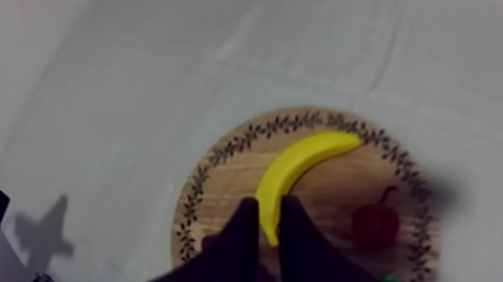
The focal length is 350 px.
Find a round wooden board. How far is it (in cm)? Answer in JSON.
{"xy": [343, 184], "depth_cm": 38.1}
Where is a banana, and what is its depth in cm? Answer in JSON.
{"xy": [318, 147], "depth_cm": 36.9}
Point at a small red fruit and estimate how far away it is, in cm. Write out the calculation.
Pixel: (375, 216)
Edges: (352, 220), (399, 217)
Apparent span = √((399 - 352)² + (220 - 217)²) = 47 px
Physical span ≈ 4.5 cm
Depth = focal length · physical span / apparent span = 350 · 4.5 / 47 = 33.5 cm
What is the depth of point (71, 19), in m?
0.680
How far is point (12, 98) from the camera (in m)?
0.635
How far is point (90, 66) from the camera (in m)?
0.598
